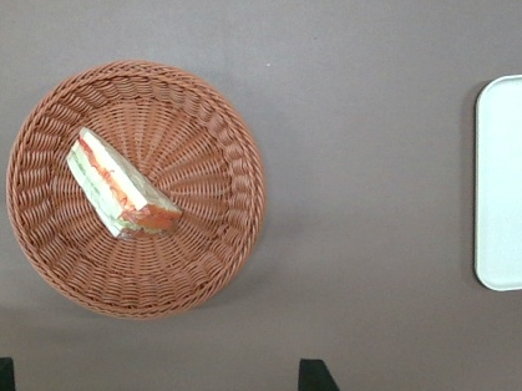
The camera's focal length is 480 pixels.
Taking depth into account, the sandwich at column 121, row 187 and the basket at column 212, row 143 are 14.0 cm apart.
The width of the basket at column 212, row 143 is 29.2 cm.
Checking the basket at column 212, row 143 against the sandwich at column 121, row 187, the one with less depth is the sandwich.
